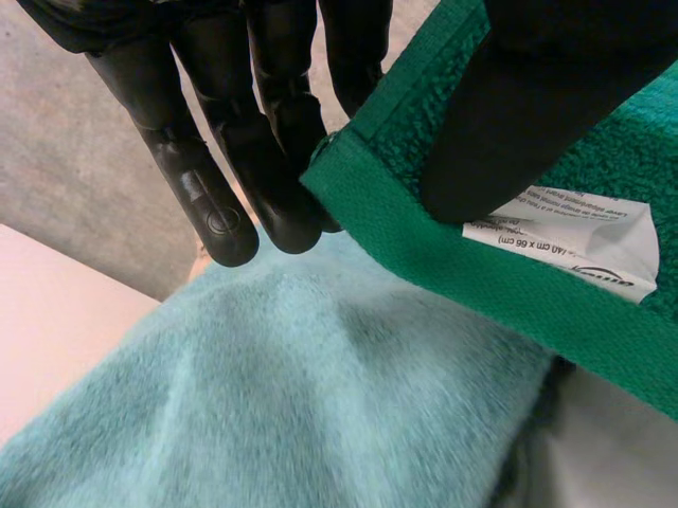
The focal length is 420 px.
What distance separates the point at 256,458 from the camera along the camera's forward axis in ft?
0.443

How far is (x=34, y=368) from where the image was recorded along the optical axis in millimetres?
407

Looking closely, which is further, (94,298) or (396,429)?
(94,298)

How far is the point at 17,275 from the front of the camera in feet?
1.656

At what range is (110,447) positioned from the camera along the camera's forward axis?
158mm

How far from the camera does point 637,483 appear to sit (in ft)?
0.450

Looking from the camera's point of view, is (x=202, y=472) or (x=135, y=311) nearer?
(x=202, y=472)

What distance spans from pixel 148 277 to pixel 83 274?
9.0 centimetres

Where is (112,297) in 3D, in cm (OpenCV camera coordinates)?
(-31.9, 5.7, 58.1)

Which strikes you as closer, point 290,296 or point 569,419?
point 569,419

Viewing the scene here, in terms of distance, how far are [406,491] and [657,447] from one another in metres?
0.090

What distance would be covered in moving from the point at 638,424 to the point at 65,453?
0.209 meters

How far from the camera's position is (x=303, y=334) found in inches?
7.46

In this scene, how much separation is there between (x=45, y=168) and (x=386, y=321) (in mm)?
607

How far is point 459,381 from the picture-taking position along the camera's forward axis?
13.2cm

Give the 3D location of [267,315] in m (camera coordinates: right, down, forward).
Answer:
(-0.038, 0.031, 0.220)

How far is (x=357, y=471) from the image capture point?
0.412 feet

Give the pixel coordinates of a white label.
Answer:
[578, 239]
